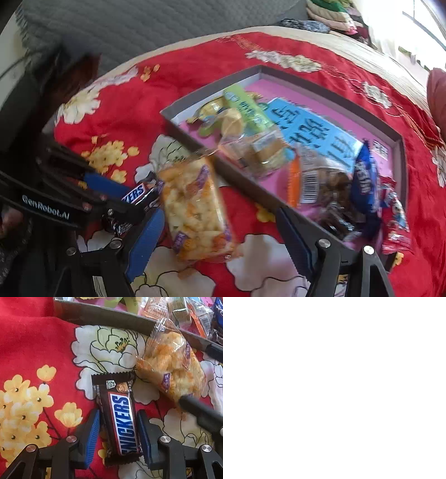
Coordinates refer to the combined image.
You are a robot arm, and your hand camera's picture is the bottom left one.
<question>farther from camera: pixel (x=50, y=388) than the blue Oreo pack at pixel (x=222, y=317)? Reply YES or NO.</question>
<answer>NO</answer>
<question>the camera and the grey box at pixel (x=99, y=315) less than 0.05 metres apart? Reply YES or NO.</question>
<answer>NO</answer>
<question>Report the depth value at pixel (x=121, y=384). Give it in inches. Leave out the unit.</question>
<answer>4.7</answer>
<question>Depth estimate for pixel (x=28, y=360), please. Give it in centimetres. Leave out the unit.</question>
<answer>10.0</answer>
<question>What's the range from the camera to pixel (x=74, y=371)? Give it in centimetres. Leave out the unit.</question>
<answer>11.7</answer>
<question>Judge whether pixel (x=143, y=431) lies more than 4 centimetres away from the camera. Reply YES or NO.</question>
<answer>YES</answer>
